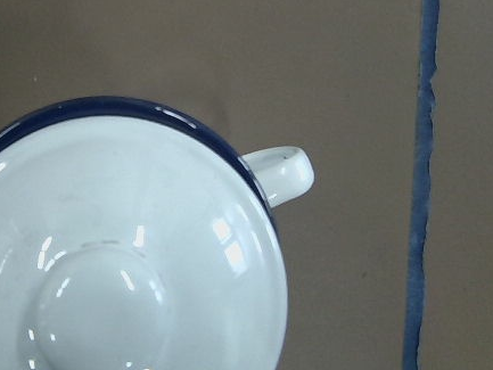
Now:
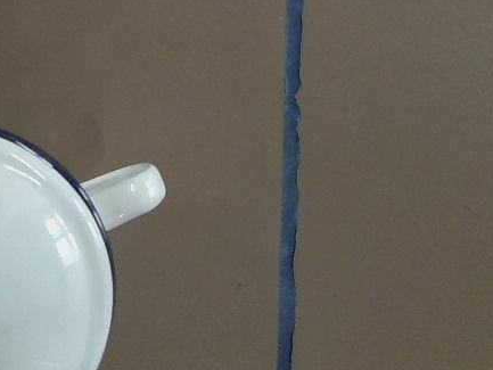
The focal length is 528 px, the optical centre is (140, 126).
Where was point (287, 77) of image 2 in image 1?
[421, 61]
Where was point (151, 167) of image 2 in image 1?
[300, 152]
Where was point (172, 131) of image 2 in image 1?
[300, 116]
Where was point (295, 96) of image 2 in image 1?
[430, 81]
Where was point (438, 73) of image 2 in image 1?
out of view
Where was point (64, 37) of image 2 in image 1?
[193, 20]
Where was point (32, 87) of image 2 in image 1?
[161, 70]
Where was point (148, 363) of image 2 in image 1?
hidden
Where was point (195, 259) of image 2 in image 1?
[320, 245]
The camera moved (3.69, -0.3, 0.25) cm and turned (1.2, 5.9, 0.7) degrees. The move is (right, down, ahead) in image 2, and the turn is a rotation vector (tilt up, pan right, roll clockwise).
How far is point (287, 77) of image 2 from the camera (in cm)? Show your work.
Match in image 1: (421, 61)
Lens distortion: small
With the camera's turn undone = (421, 61) rotated by (-1.2, -5.9, -0.7) degrees = (353, 72)
Parallax in x = 353 − 287 = 66 px
Pixels from centre = 353 − 140 = 213 px
Depth = (focal length × move right − pixels from centre × move ahead) / parallax = (528 × 3.69 − 213 × 0.25) / 66 = (1948.32 − 53.25) / 66 = 1895.07 / 66 = 28.7 cm
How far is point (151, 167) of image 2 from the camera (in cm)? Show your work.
Match in image 1: (300, 152)
Lens distortion: small
With the camera's turn undone = (300, 152) rotated by (-1.2, -5.9, -0.7) degrees = (243, 161)
Parallax in x = 243 − 151 = 92 px
Pixels from centre = 243 − 140 = 103 px
Depth = (focal length × move right − pixels from centre × move ahead) / parallax = (528 × 3.69 − 103 × 0.25) / 92 = (1948.32 − 25.75) / 92 = 1922.57 / 92 = 20.9 cm
